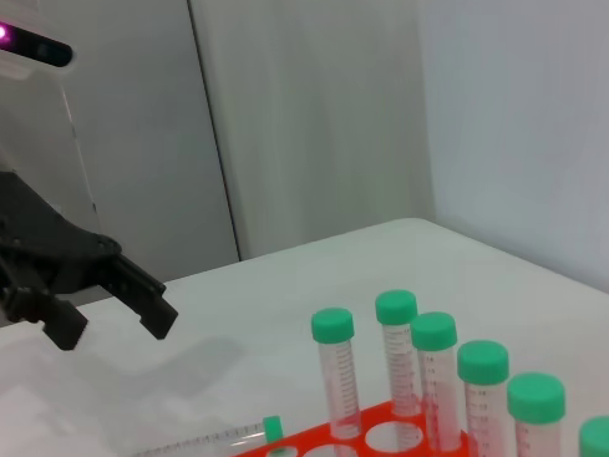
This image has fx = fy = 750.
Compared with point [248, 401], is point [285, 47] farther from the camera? Yes.
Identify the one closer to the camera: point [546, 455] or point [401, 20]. Point [546, 455].
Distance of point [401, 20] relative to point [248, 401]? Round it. 78 centimeters.
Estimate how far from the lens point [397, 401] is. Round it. 40 centimeters.
